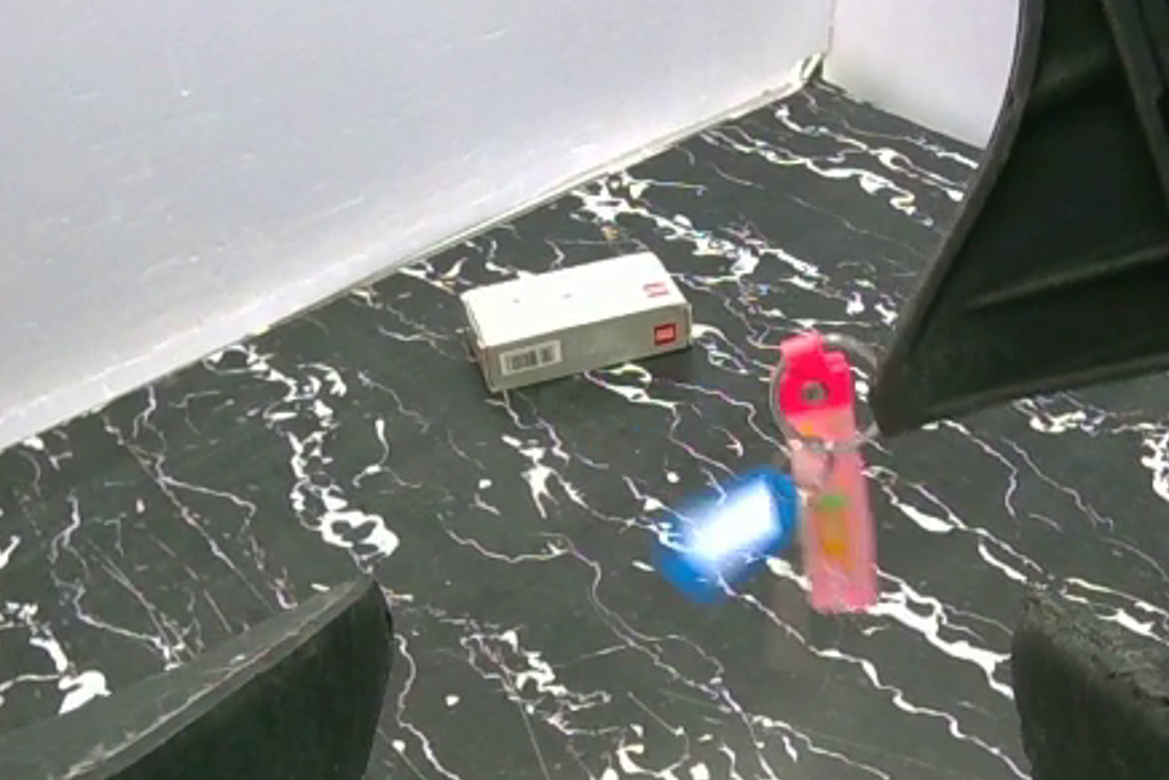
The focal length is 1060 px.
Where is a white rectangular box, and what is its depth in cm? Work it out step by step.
Position in the image: (575, 320)
Edge pixels: (472, 343), (681, 295)
Size in the image = √((681 − 472)² + (343 − 295)²) = 214 px
Physical size ≈ 11.4 cm
Distance = focal length × physical size / size in the image = 1060 × 11.4 / 214 = 56.5 cm
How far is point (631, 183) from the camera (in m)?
0.731
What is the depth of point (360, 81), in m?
0.613
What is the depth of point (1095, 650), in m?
0.118
